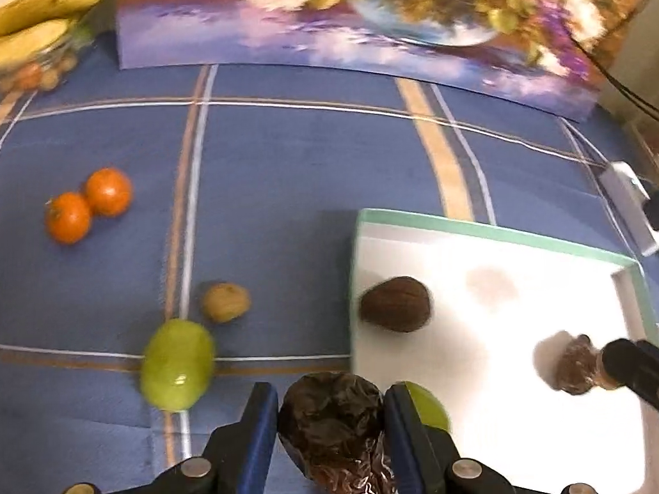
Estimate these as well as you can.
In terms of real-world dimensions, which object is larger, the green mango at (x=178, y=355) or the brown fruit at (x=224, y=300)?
green mango

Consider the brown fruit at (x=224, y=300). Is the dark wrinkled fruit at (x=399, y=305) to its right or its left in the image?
right

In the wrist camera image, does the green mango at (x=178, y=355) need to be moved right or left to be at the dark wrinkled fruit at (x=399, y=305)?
right

